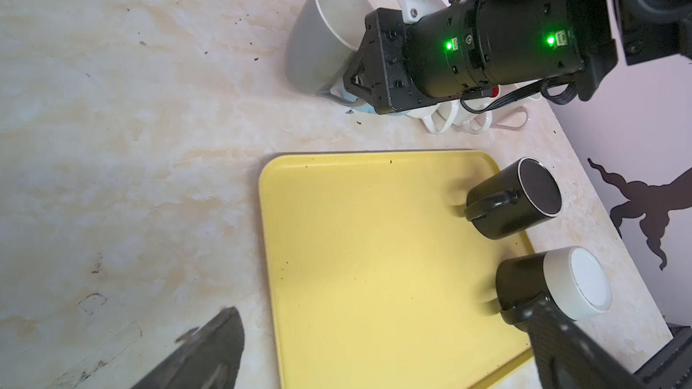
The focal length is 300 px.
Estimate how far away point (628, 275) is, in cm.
57.3
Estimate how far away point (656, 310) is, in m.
0.563
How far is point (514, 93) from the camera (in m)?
0.211
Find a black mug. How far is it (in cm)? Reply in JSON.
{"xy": [512, 201], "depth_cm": 37.5}
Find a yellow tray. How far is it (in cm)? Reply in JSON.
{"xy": [394, 341], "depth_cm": 30.8}
